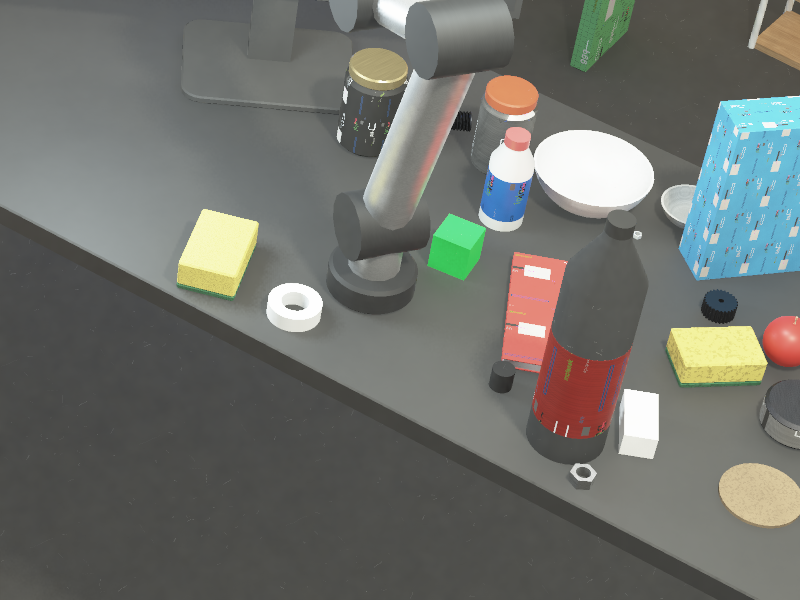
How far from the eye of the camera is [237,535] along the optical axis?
11.381 feet

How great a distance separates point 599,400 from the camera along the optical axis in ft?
8.252

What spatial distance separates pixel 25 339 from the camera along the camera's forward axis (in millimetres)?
3716

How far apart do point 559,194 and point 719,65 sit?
178.2 cm

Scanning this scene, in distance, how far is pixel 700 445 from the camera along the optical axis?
2626 mm

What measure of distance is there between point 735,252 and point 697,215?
2.51 inches

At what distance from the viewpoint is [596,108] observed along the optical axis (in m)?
4.390

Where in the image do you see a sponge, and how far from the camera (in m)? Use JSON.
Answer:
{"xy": [217, 255], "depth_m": 2.694}

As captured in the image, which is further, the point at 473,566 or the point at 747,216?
the point at 473,566

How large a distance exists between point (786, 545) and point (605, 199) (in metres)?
0.576

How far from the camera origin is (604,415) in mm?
2539

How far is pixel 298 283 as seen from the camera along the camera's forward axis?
273.5 centimetres

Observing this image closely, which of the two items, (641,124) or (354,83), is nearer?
(354,83)

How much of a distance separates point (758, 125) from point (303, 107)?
0.595 m

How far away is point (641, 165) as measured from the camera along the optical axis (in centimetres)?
293.0

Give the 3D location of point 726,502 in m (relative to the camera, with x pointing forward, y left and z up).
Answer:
(2.559, -0.352, -0.218)

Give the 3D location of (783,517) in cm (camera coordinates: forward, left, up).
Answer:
(255.4, -41.2, -23.4)

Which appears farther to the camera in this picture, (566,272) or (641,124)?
(641,124)
